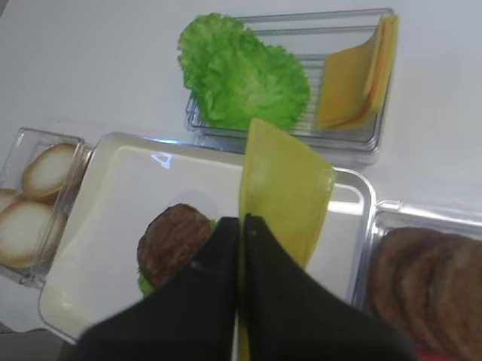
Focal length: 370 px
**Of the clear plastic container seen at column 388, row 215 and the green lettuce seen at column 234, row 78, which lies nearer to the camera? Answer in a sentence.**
The clear plastic container is nearer.

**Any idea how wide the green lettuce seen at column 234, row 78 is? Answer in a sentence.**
My estimate is 0.143 m.

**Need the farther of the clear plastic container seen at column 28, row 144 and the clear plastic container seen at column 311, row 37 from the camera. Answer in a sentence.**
The farther one is the clear plastic container seen at column 28, row 144.

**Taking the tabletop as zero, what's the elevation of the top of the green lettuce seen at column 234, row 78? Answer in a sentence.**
It reaches 0.104 m.

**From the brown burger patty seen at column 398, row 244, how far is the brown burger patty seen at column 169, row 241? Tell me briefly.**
Somewhere around 0.225 m.

